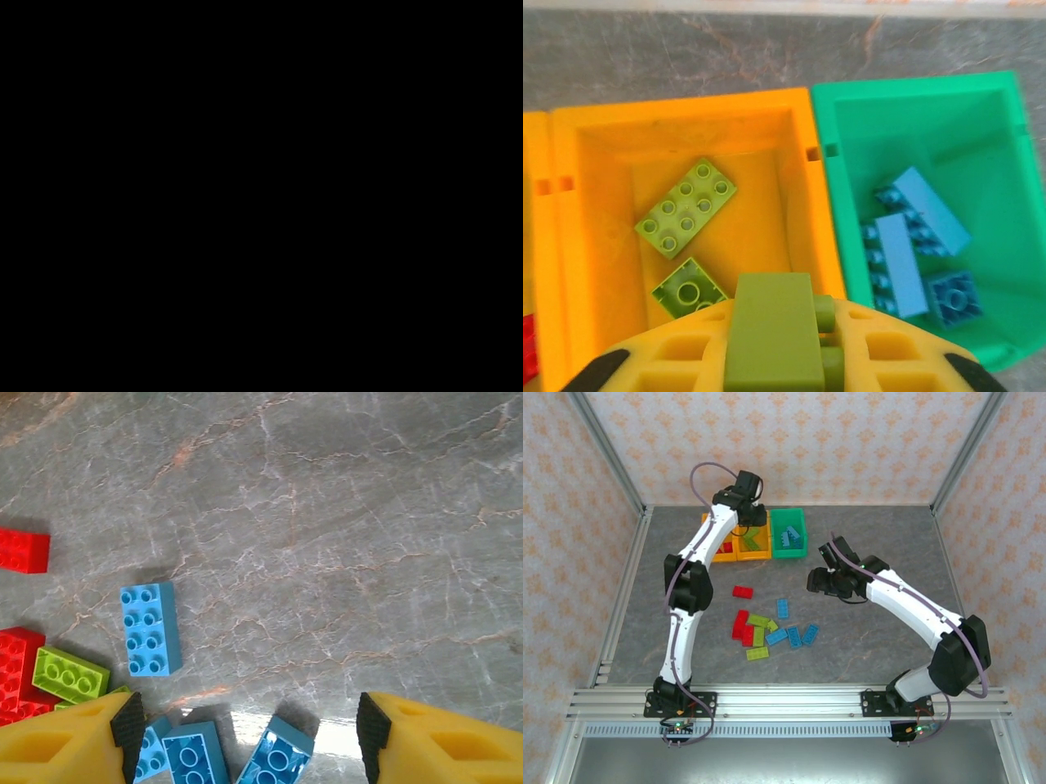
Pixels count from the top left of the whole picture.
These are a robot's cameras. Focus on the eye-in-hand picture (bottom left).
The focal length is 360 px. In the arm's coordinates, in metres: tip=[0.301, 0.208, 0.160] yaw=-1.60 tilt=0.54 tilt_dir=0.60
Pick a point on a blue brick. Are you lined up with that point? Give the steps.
Blue brick: at (149, 628)
Going straight down, the gripper lands at: (324, 624)
Error right in the image ≈ -0.116 m
Error up in the image ≈ -0.005 m
Image right, in the arm's axes = (cos(yaw), sin(yaw)) = (cos(-1.60), sin(-1.60)) = (-0.029, -1.000)
Image up, in the arm's axes = (-sin(yaw), cos(yaw)) = (1.000, -0.029)
Move = error right * image right + error up * image up = -0.116 * (-0.029, -1.000) + (-0.005) * (1.000, -0.029) = (-0.002, 0.116) m
New position = tip + move = (0.301, 0.208) + (-0.002, 0.116) = (0.299, 0.324) m
Distance to move = sqrt((-0.002)^2 + 0.116^2) = 0.116 m
Lined up (within 0.02 m)? 0.116 >= 0.02, so no
